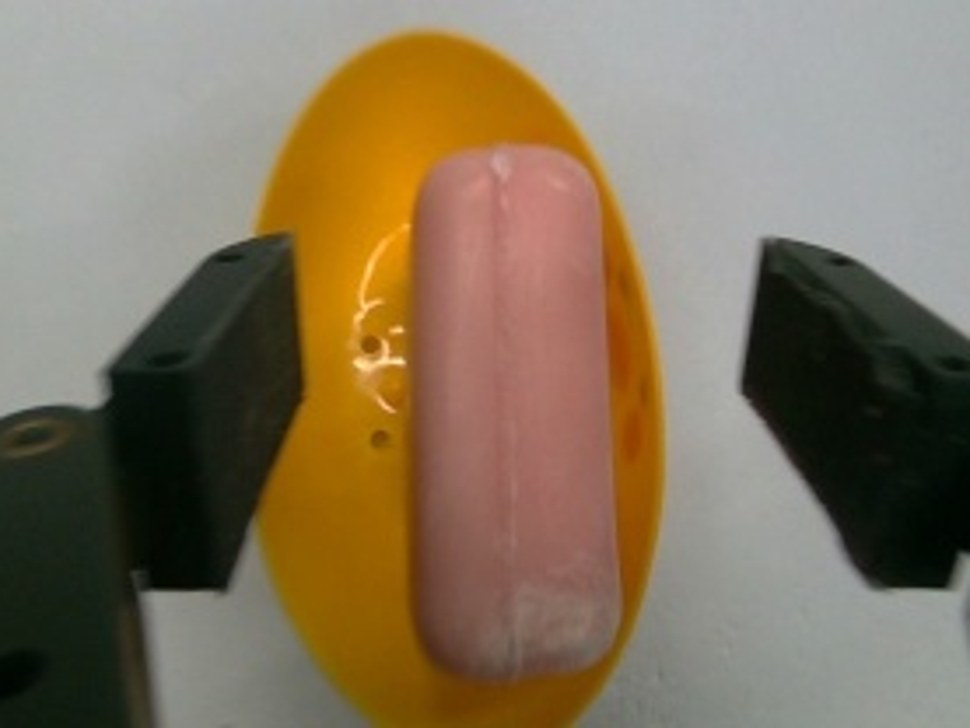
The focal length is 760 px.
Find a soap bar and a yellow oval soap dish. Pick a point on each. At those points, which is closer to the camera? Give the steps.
Soap bar: at (509, 362), depth ≈ 11.4 cm
Yellow oval soap dish: at (428, 99), depth ≈ 15.3 cm
Compare the depths: 11.4 < 15.3
Closer: soap bar
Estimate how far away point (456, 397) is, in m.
0.11
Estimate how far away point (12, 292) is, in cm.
18.8
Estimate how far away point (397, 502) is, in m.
0.15
